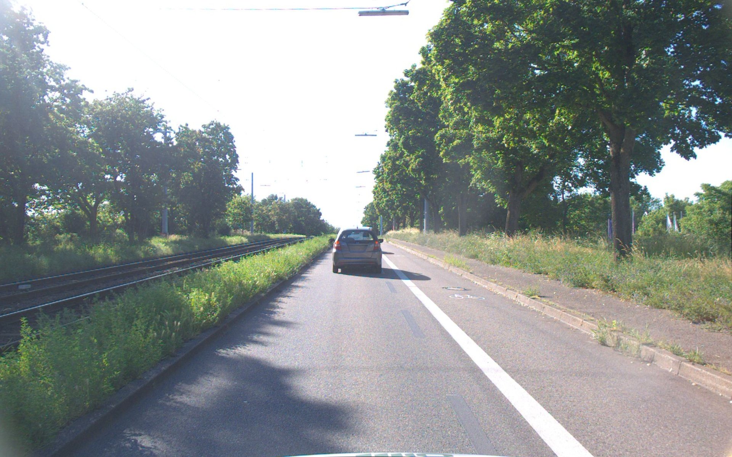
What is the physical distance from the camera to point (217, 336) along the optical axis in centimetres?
822

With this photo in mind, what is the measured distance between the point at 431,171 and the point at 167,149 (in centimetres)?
2349

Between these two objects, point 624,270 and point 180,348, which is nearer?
point 180,348

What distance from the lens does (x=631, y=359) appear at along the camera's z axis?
7.41 metres

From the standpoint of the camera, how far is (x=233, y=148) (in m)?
75.5

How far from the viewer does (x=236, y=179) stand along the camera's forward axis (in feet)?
243

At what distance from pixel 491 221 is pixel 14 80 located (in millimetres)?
41614

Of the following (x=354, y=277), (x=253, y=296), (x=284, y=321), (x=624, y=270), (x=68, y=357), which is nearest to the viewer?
(x=68, y=357)

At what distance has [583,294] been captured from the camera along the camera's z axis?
42.4ft

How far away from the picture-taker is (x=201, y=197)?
7106 cm

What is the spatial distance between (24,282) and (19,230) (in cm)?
3060

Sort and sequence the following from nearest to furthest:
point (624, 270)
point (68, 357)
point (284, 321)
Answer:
1. point (68, 357)
2. point (284, 321)
3. point (624, 270)

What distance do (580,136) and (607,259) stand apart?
36.2 ft

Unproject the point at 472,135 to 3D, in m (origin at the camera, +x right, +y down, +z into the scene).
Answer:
(4.42, -3.74, 26.96)

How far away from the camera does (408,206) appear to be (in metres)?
72.0

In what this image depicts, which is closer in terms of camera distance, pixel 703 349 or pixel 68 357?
pixel 68 357

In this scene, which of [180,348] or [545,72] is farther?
[545,72]

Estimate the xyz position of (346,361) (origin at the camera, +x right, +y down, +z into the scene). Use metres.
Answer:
(-0.29, 1.47, 6.96)

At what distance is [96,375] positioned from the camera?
4.77 meters

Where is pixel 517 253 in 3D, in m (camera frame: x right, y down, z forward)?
(4.91, 0.91, 20.74)

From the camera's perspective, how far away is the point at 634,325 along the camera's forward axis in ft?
29.8

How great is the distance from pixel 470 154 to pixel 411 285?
11.5m

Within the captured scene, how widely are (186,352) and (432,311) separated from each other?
536cm
